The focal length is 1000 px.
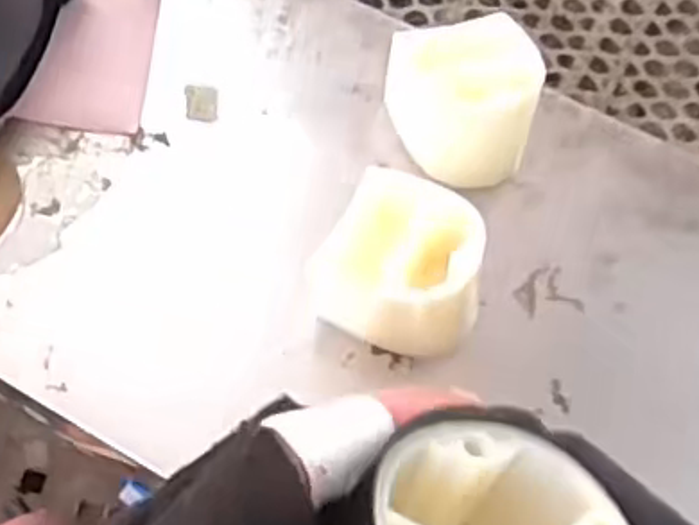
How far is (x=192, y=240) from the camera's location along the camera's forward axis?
39.6 cm

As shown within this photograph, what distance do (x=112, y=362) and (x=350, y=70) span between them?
0.17 meters

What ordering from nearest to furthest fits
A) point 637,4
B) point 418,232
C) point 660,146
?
point 418,232 < point 660,146 < point 637,4

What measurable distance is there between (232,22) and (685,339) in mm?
233

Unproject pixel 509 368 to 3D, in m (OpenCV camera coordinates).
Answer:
(0.059, 0.040, 0.380)

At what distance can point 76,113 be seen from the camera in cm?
41.8

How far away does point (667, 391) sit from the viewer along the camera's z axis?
0.38m

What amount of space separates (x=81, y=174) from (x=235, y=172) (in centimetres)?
6.3

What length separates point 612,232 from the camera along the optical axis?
16.38 inches

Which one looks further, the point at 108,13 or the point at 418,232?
the point at 108,13

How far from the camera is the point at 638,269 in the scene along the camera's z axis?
1.336ft

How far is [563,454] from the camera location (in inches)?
7.27

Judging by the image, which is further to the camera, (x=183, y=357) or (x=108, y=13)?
(x=108, y=13)

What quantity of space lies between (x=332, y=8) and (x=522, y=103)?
0.11 m

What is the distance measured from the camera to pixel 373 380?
1.222ft

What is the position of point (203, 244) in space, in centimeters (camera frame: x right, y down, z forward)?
(-5.8, -0.7, 39.6)

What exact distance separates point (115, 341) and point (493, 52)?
18.1 cm

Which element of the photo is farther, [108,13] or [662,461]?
[108,13]

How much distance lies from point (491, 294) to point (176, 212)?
0.13 m

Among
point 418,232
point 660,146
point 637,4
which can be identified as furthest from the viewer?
point 637,4

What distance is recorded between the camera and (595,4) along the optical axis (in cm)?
51.4

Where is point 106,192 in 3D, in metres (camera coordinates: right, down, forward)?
(-0.099, -0.028, 0.402)

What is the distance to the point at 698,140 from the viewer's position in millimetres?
476
